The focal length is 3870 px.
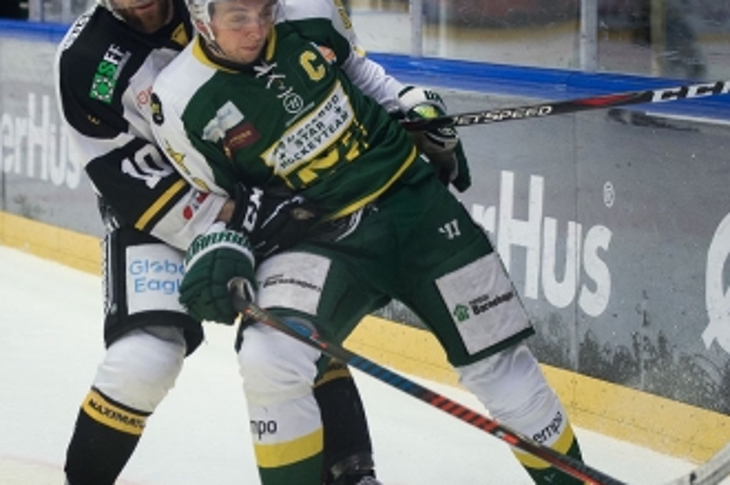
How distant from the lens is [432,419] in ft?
30.0

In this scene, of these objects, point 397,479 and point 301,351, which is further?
point 397,479

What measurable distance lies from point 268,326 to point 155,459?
2339 mm

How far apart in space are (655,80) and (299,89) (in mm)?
2635

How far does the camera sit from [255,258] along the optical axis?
651cm

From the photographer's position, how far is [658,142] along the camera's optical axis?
28.2ft

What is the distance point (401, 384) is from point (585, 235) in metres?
2.94

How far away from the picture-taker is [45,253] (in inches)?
544

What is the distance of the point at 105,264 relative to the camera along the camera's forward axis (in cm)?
680

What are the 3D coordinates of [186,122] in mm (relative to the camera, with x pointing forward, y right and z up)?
(6331, -291, 195)

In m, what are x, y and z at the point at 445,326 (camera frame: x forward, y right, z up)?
(6.67, 0.14, -0.14)

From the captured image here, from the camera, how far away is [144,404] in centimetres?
654

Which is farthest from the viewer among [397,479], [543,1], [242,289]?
[543,1]

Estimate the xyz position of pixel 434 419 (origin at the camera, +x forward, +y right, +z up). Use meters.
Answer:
(9.14, 0.16, -0.42)

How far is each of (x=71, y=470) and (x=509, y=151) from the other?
305cm

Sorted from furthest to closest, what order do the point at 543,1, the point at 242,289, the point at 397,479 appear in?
1. the point at 543,1
2. the point at 397,479
3. the point at 242,289

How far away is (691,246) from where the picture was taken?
834cm

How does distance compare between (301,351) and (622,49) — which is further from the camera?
(622,49)

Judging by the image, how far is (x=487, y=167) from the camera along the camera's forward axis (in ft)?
31.7

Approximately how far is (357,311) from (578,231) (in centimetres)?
248

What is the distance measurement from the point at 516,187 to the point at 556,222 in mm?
308

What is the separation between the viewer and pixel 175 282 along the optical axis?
6.59 metres

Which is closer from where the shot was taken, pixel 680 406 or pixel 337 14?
pixel 337 14
